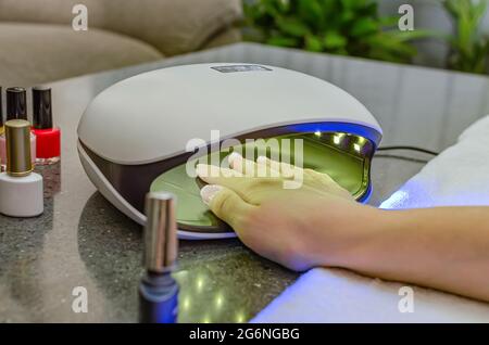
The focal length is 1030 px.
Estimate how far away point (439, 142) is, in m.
0.958
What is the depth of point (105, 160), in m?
0.702
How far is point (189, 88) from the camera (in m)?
0.719
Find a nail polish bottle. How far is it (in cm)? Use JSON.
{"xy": [159, 262], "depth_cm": 55.5}
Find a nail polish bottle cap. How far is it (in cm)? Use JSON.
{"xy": [160, 232], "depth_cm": 54.7}
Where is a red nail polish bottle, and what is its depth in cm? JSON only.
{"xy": [45, 128], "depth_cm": 81.9}
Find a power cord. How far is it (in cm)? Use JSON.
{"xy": [408, 149], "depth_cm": 91.7}
